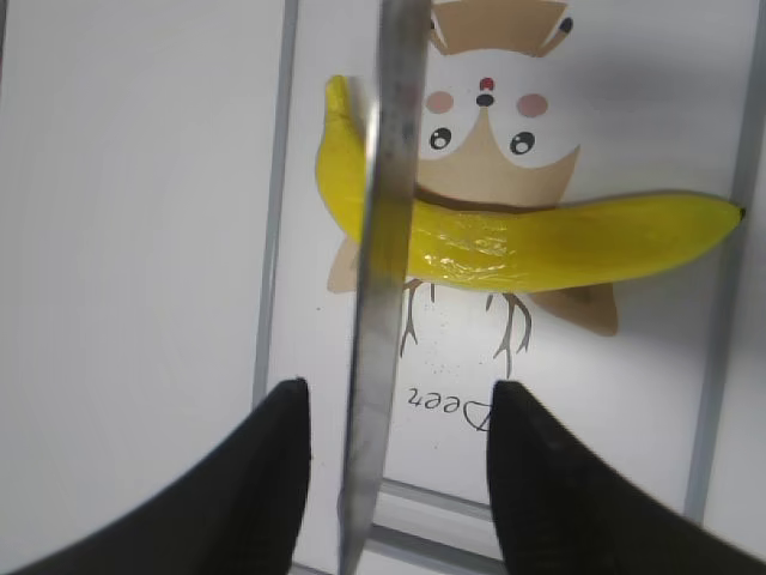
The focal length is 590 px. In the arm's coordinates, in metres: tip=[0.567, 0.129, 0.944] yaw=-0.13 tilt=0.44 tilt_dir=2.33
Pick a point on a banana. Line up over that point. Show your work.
Banana: at (628, 236)
Going straight down, the gripper lands at: (512, 305)
Offset right in the picture ≈ 0.048 m
Offset up in the picture ≈ 0.035 m
Picture right, in the arm's axes = (cos(yaw), sin(yaw)) = (cos(-0.13), sin(-0.13)) = (0.992, -0.130)
Picture up, in the arm's axes = (-sin(yaw), cos(yaw)) = (0.130, 0.992)
Move = offset right × picture right + offset up × picture up = 0.048 × (0.992, -0.130) + 0.035 × (0.130, 0.992) = (0.052, 0.028) m
Target = tip + move = (0.567, 0.129) + (0.052, 0.028) = (0.619, 0.157) m
Distance to move = √(0.052² + 0.028²) = 0.059 m
Lined up to begin with (within 0.02 m)? 0.059 ≥ 0.02, so no
